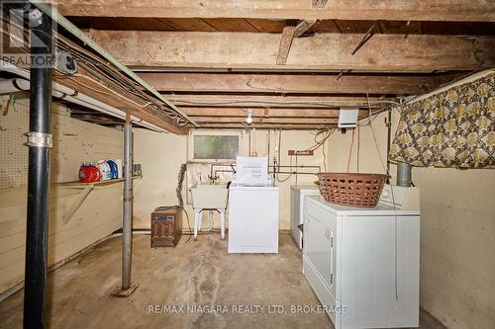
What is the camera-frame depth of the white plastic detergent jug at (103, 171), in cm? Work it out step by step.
Edges: (100, 160), (107, 180)
Physical size across the view ≈ 30.7 cm
Size in the image = √((107 - 100)² + (180 - 160)²) = 21 px
Focal length ≈ 220 px
Distance = focal length × physical size / size in the image = 220 × 30.7 / 21 = 321.6 cm
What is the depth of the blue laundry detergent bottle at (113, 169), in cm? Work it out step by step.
Edges: (110, 159), (116, 178)
Physical size across the view ≈ 30.9 cm
Size in the image = √((116 - 110)² + (178 - 159)²) = 20 px
Distance = focal length × physical size / size in the image = 220 × 30.9 / 20 = 339.9 cm
